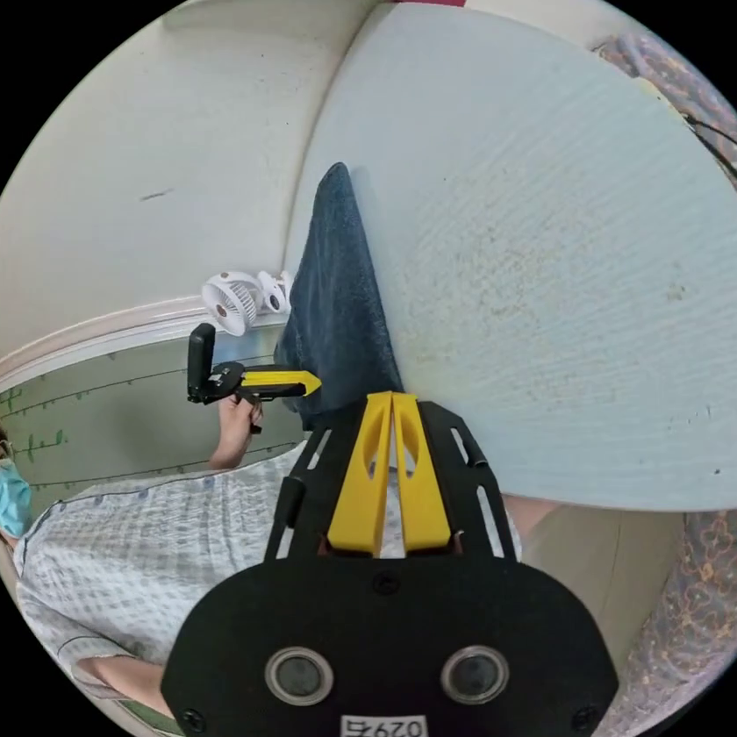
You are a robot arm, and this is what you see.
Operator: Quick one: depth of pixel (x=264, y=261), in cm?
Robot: Depth: 87.8 centimetres.
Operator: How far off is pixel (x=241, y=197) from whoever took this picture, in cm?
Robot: 56.3 centimetres or so.
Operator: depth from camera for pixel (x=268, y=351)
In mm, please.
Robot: 1141 millimetres.
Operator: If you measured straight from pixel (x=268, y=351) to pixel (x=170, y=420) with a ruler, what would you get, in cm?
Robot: Just about 58.6 centimetres.
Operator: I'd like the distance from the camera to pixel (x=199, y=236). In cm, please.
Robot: Roughly 64.8 centimetres.
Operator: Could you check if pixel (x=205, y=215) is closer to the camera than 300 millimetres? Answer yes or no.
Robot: No.
